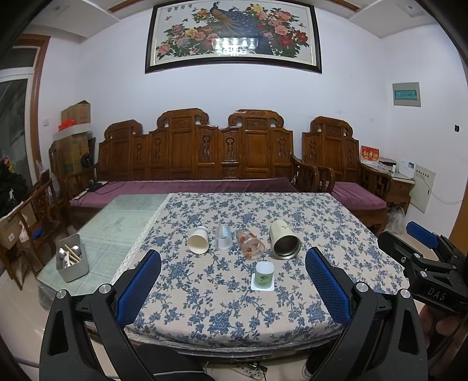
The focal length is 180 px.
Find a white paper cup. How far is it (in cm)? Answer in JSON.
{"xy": [198, 243], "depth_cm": 55.5}
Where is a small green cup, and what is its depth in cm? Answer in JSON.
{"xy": [264, 275], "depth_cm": 41.1}
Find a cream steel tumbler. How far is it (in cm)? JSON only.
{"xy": [284, 244], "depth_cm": 55.3}
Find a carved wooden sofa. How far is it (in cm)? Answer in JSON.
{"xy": [222, 158], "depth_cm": 163.8}
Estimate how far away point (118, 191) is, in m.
1.381
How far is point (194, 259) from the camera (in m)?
0.534
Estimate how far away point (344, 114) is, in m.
1.512
